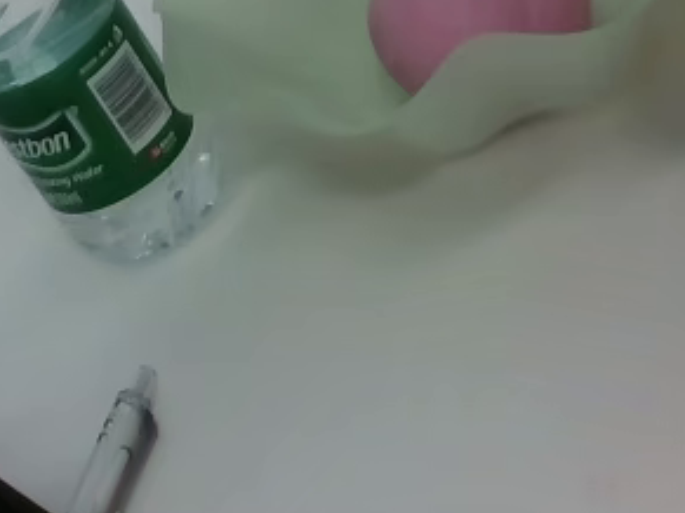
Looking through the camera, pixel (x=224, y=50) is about 47.5 centimetres away.
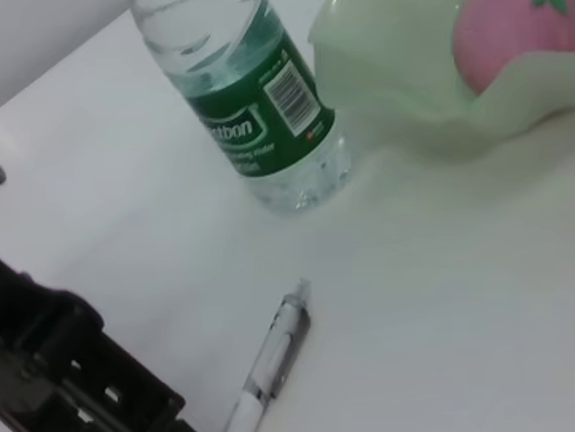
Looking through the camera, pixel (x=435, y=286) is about 39.5 centimetres away.
